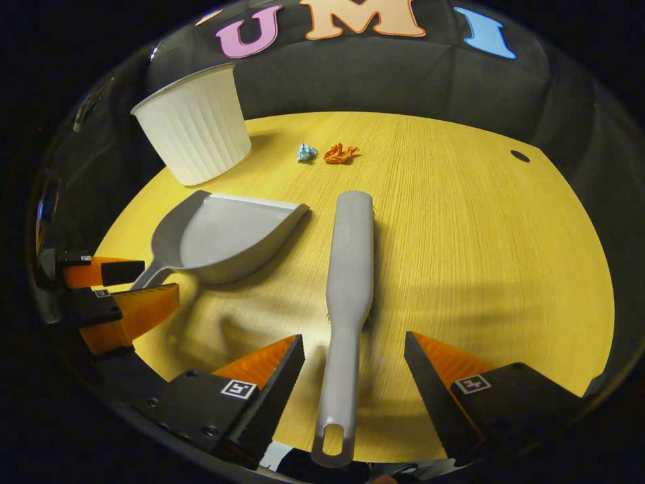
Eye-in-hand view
[request] Estimate the distance between the camera and pixel [464, 274].
[reply] 0.188 meters.
[request] Pixel [529, 271] — depth?
[reply] 0.167 meters.
[request] Can you tell if pixel [514, 280] is closer to the camera than pixel [367, 172]?
[reply] Yes.
